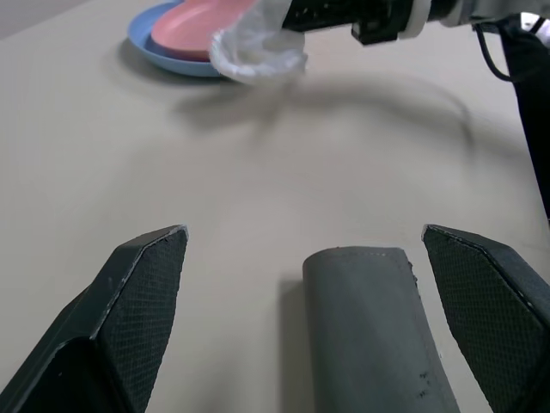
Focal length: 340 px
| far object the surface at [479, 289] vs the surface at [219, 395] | The surface at [219, 395] |
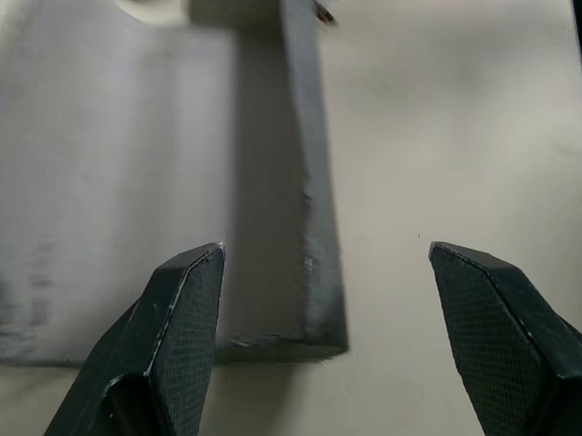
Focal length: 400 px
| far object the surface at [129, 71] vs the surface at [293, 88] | The surface at [129, 71] |
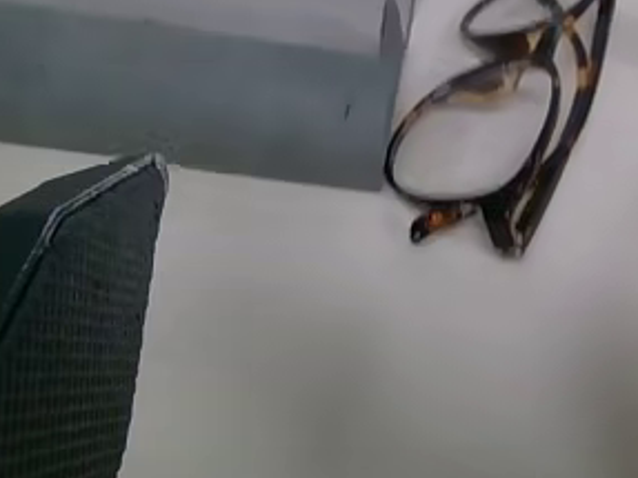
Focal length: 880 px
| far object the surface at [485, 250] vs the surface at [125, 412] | The surface at [485, 250] |
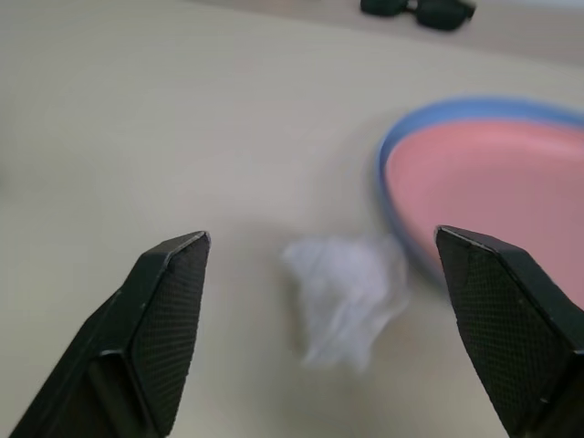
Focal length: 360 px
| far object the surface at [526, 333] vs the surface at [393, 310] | The surface at [393, 310] |
